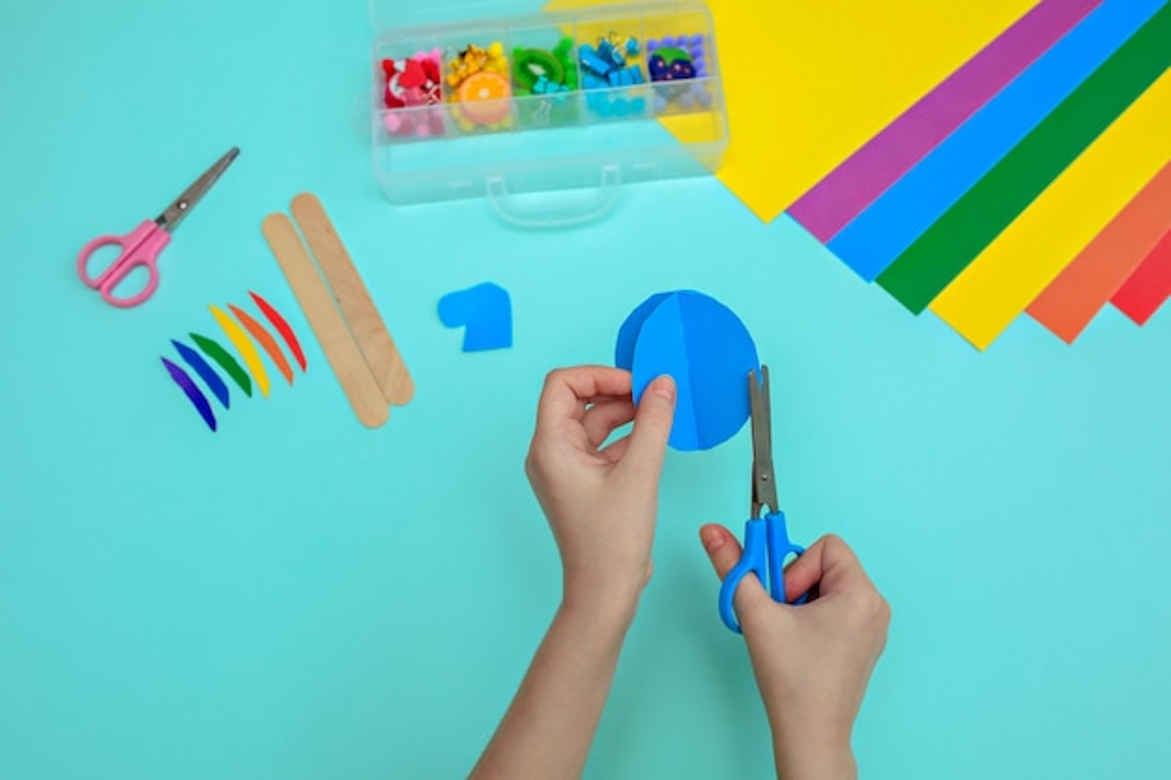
Input: From where this photo was taken, how far away is the popsicle stick at [354, 300]?
A: 435 mm
B: 619 mm
C: 880 mm
Output: C: 880 mm
Input: From where this photo was taken, how far away is the wooden craft stick at [326, 322]?
A: 877 mm
B: 4015 mm
C: 1876 mm
Output: A: 877 mm
Input: From where this photo was taken, how far away is the pink-handled scissors at [144, 244]?
A: 448 mm
B: 898 mm
Output: B: 898 mm
Input: From where this photo was taken, how far away is the blue-handled scissors at [771, 524]?
A: 6571 mm
B: 1492 mm
C: 3132 mm
D: 711 mm
Output: D: 711 mm
Input: From where this photo was taken, how far away is the point at [1145, 217]?
A: 430 mm
B: 880 mm
Output: B: 880 mm
